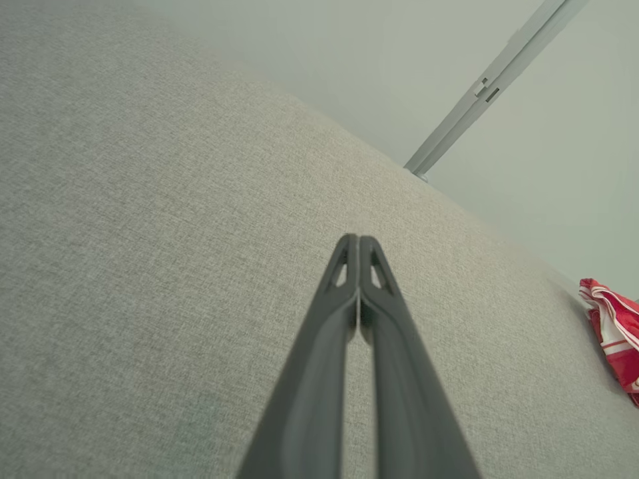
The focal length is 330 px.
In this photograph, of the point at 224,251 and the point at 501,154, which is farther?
the point at 501,154

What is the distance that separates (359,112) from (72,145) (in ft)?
1.929

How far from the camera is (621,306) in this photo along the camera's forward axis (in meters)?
0.396

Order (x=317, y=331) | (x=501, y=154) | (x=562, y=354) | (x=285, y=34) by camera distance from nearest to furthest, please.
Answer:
(x=317, y=331) < (x=562, y=354) < (x=285, y=34) < (x=501, y=154)

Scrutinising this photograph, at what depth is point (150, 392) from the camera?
15.2 centimetres

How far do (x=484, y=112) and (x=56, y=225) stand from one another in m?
0.747

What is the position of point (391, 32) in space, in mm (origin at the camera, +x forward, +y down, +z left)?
(586, -394, -137)

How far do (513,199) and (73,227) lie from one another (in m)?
0.889

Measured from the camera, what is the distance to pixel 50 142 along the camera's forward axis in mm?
198

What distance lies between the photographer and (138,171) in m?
0.215

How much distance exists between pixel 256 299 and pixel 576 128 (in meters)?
0.816

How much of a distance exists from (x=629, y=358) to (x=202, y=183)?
0.504 meters

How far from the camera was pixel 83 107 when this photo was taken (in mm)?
225

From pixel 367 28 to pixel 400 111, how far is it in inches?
6.84

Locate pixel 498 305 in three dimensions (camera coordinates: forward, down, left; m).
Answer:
(0.324, 0.069, -0.188)

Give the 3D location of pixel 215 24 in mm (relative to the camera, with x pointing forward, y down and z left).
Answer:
(616, -412, 197)

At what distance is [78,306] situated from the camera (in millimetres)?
158

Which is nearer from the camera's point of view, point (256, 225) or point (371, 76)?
point (256, 225)

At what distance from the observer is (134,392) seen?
150 millimetres

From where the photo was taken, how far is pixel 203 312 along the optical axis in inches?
7.18

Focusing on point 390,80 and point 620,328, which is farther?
point 390,80

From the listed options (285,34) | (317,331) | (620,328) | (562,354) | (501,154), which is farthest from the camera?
(501,154)

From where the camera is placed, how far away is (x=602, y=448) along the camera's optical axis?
273 mm
